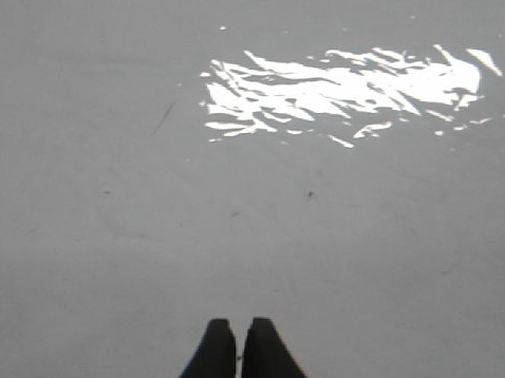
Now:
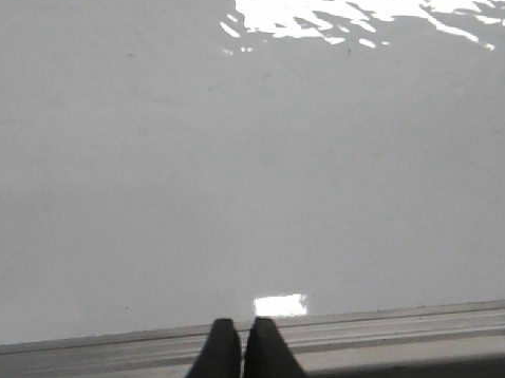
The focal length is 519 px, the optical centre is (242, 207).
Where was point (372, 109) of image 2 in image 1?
[331, 248]
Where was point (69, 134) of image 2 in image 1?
[40, 267]
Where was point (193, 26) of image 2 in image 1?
[168, 167]
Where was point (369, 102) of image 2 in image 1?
[328, 242]
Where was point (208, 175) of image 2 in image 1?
[175, 309]
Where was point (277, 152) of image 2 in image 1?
[242, 287]
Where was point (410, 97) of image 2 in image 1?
[366, 238]
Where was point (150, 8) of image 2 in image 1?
[128, 150]
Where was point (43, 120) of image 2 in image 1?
[16, 253]
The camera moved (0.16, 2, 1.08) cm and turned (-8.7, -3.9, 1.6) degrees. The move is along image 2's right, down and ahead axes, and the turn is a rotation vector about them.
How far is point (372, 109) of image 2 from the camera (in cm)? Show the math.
Same point in image 1: (331, 248)
Lens distortion: small
Corrected for the turn = (331, 248) rotated by (8.7, 3.9, -1.6) degrees = (368, 166)
Disparity in y = 166 - 109 = 57 px
Pixels from centre = 166 - 207 = -41 px
Depth = (focal length * move down - pixels from centre * move ahead) / disparity = (519 * 2 - (-41) * 1.08) / 57 = (1038 - (-44.28)) / 57 = 1082.28 / 57 = 19.0 cm
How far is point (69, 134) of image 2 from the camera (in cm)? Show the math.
Same point in image 1: (40, 267)
Lens distortion: small
Corrected for the turn = (40, 267) rotated by (8.7, 3.9, -1.6) degrees = (82, 192)
Disparity in y = 192 - 134 = 58 px
Pixels from centre = 192 - 207 = -15 px
Depth = (focal length * move down - pixels from centre * move ahead) / disparity = (519 * 2 - (-15) * 1.08) / 58 = (1038 - (-16.2)) / 58 = 1054.2 / 58 = 18.2 cm
